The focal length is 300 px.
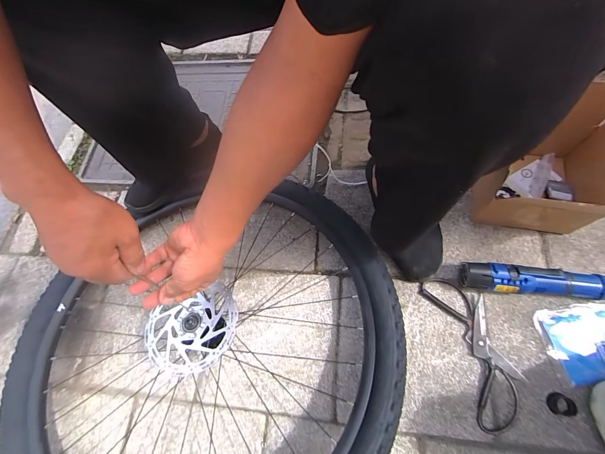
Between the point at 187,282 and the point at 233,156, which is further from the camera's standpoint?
the point at 187,282

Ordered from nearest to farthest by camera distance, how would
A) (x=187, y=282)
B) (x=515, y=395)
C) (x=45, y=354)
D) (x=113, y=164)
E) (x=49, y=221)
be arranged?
1. (x=49, y=221)
2. (x=187, y=282)
3. (x=515, y=395)
4. (x=45, y=354)
5. (x=113, y=164)

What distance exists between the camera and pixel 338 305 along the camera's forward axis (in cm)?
56.5

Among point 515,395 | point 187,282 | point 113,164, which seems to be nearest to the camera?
point 187,282

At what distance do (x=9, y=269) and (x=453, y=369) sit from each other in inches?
37.88

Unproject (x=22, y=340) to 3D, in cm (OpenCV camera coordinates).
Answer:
(-49.7, 20.1, 52.8)

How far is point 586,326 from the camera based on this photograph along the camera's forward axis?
1.644 ft

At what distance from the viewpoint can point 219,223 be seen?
14.12 inches

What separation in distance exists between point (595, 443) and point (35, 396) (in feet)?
2.880

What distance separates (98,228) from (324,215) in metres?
0.379

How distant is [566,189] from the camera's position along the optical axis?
1.871 ft

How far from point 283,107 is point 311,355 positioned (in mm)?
439

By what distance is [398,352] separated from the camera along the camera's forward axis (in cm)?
43.8

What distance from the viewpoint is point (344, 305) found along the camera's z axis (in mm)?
563

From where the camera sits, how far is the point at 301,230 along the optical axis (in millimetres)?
634

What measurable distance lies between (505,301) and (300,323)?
372 mm

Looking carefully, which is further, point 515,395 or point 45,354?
point 45,354

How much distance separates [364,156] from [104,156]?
645mm

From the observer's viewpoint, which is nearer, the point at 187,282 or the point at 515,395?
the point at 187,282

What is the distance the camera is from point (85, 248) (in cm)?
31.2

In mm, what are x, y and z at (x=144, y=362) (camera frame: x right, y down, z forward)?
(-302, 258, 567)

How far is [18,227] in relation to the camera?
743 millimetres

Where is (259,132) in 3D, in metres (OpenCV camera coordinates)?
(-0.041, -0.089, 0.282)
